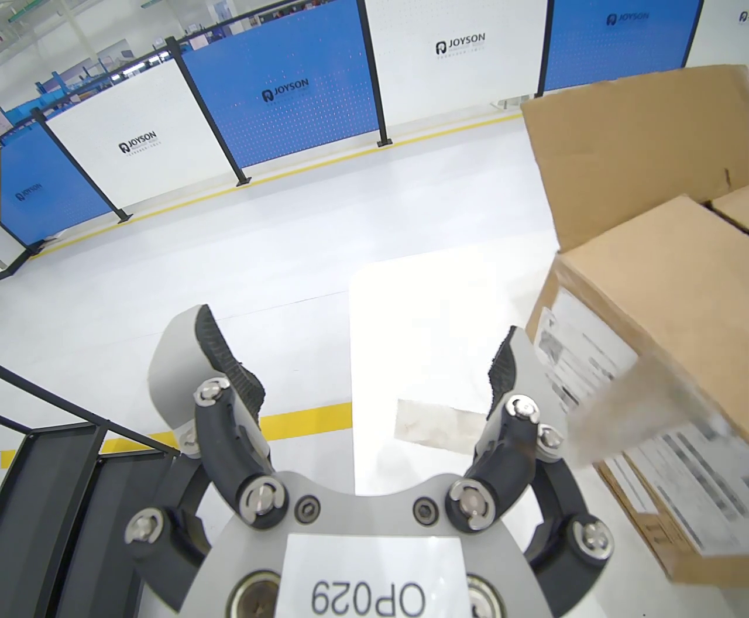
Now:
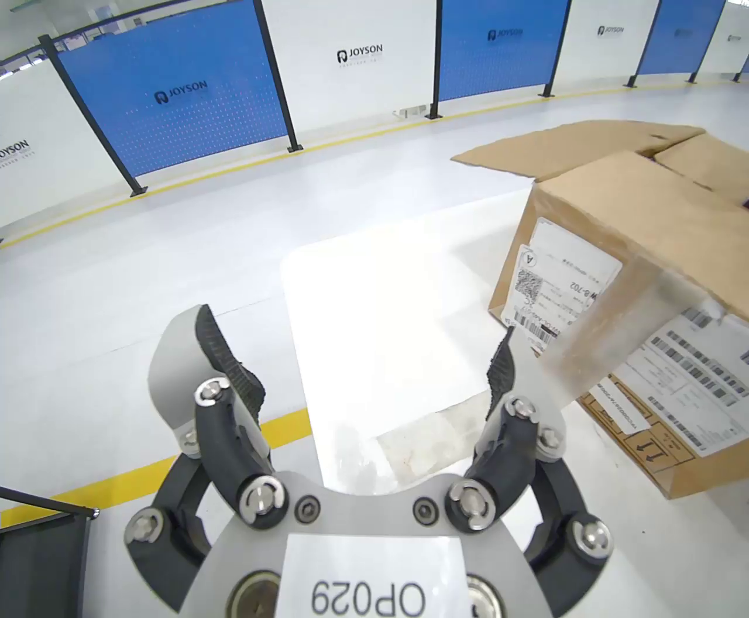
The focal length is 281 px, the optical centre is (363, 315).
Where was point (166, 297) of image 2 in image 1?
[256, 279]
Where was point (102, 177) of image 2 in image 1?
[214, 167]
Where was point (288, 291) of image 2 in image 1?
[351, 307]
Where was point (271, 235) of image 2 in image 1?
[350, 230]
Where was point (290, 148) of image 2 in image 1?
[380, 143]
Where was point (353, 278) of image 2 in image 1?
[411, 301]
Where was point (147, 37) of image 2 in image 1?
[259, 37]
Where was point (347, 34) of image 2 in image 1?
[449, 24]
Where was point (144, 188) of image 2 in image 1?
[248, 179]
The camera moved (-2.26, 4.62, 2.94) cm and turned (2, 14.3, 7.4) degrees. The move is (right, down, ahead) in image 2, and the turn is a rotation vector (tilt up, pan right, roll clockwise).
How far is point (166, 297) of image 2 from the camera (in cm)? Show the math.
Match in image 1: (256, 279)
Lens distortion: small
With the camera's turn undone = (256, 279) rotated by (-2, -14.3, -7.4) degrees = (162, 305)
Parallax in y = 305 − 297 = 8 px, too small to triangulate
Depth ≈ 137.4 cm
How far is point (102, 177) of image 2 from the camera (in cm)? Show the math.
Match in image 1: (214, 167)
Lens distortion: too large to triangulate
Depth ≈ 214.0 cm
